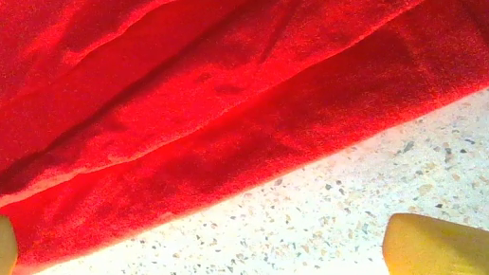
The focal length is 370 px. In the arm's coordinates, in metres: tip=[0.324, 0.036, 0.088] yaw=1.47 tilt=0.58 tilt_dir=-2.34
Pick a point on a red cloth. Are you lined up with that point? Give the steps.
Red cloth: at (129, 45)
Going straight down, the gripper lands at: (274, 163)
Error right in the image ≈ -0.073 m
Error up in the image ≈ 0.051 m
Image right, in the arm's axes = (cos(yaw), sin(yaw)) = (cos(1.47), sin(1.47)) = (0.101, 0.995)
Image up, in the arm's axes = (-sin(yaw), cos(yaw)) = (-0.995, 0.101)
Move = error right × image right + error up × image up = -0.073 × (0.101, 0.995) + 0.051 × (-0.995, 0.101) = (-0.058, -0.067) m
New position = tip + move = (0.324, 0.036) + (-0.058, -0.067) = (0.266, -0.031) m
Length of the move = √((-0.058)² + (-0.067)²) = 0.089 m
Lined up (within 0.02 m)? 0.089 ≥ 0.02, so no
